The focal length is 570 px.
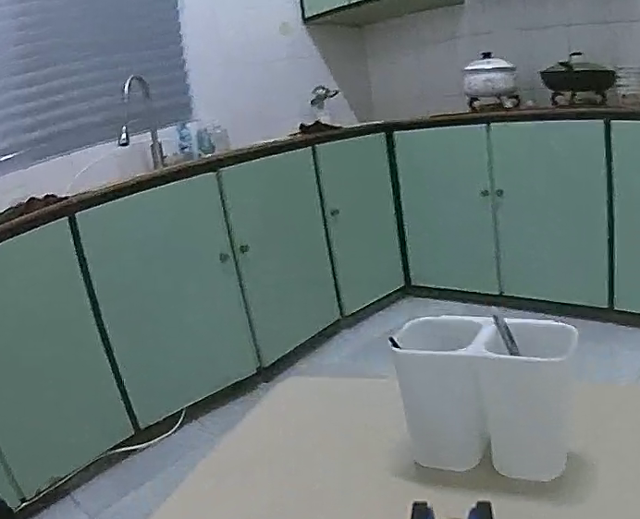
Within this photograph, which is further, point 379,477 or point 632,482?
point 379,477

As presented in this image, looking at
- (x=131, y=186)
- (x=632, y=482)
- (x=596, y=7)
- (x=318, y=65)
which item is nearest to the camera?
(x=632, y=482)

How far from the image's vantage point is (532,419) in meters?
0.42

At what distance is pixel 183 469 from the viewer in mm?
1507

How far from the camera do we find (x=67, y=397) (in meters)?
1.50

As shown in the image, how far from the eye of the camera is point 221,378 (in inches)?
72.83

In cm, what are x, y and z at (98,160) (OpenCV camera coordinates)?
(-87.2, -41.5, 208.7)

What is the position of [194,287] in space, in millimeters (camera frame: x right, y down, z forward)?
(-397, 76, 1772)

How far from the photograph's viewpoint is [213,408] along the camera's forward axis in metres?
1.83

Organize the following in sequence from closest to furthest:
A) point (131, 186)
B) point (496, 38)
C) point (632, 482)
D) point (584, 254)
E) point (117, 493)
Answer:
point (632, 482) < point (117, 493) < point (131, 186) < point (584, 254) < point (496, 38)

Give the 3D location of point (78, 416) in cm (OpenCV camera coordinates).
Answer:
(-73.3, 41.6, 153.0)

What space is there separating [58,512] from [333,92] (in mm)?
2176

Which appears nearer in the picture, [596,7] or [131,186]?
[131,186]

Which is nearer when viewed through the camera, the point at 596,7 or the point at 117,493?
the point at 117,493

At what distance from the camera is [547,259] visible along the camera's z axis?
200.8 centimetres

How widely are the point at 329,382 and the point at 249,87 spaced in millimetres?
2110

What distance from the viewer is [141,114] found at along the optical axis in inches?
86.60

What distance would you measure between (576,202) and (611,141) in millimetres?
266

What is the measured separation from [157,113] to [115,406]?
3.987 ft

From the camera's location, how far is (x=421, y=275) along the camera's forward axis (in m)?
2.48

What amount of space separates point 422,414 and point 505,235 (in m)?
1.77

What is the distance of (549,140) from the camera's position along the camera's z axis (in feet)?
6.14

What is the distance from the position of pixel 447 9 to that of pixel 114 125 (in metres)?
1.63
